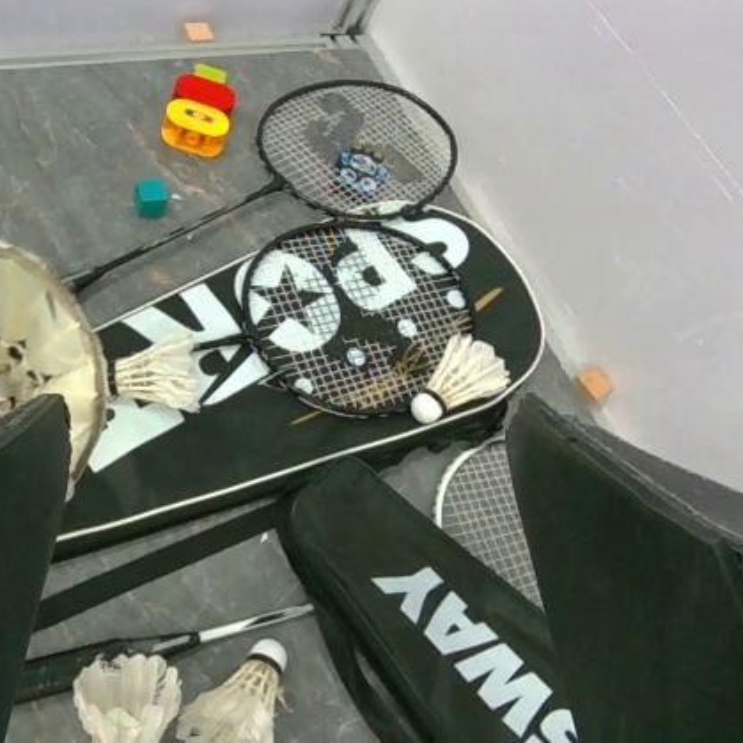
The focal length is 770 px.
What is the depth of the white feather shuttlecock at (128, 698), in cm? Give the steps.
Actual span ≈ 6.3 cm
Endpoints: (73, 698), (179, 698)
Span in the image = 179 - 73 = 106 px
Depth = focal length · actual span / span in the image = 770 · 6.3 / 106 = 45.8 cm
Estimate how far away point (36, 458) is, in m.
0.129
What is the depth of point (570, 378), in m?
0.779
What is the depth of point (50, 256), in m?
0.659
